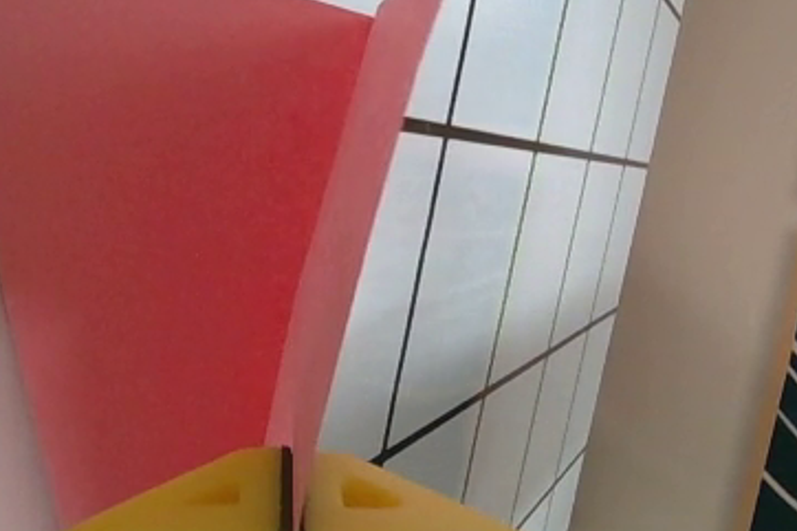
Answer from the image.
Q: Tell me how far the end effector's fingertips are from the paper at (153, 194). (Unit: centimeters)
A: approximately 4.9 cm
